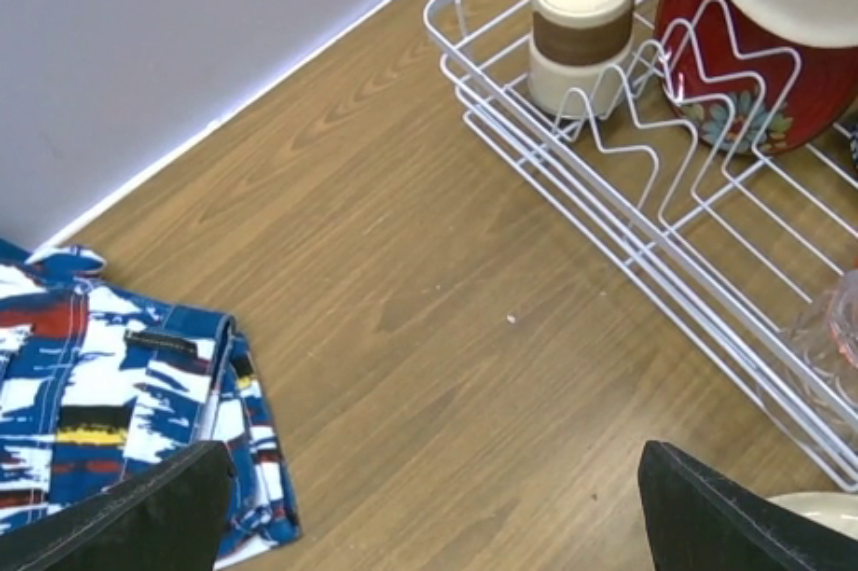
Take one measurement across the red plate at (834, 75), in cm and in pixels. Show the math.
Physical span ≈ 14.0 cm
Edges: (657, 24), (843, 109)
Span in pixels = √((843 − 657)² + (109 − 24)²) = 205 px
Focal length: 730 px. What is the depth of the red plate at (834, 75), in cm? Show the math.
Depth = focal length × physical span / span in pixels = 730 × 14.0 / 205 = 49.9 cm
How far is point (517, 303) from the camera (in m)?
0.504
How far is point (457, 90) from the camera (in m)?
0.578
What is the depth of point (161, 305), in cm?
48.7
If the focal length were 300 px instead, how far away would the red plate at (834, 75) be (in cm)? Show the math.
Depth = focal length × physical span / span in pixels = 300 × 14.0 / 205 = 20.5 cm
